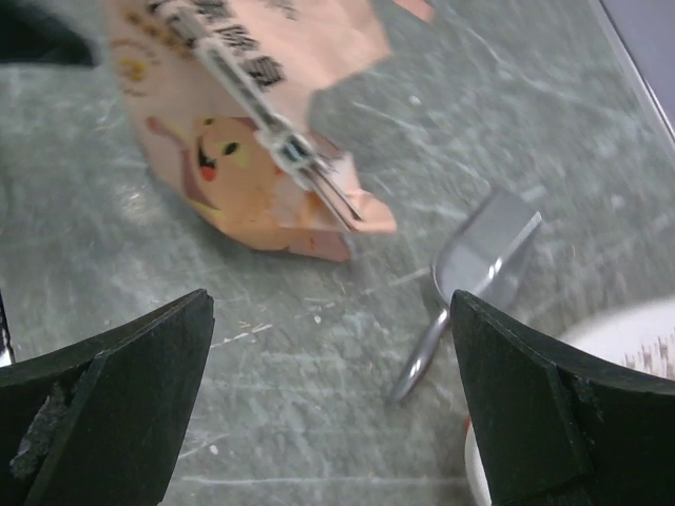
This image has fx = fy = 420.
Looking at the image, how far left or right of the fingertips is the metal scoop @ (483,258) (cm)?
Should be 14.3 cm right.

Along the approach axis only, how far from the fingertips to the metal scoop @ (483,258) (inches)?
7.2 in from the fingertips.

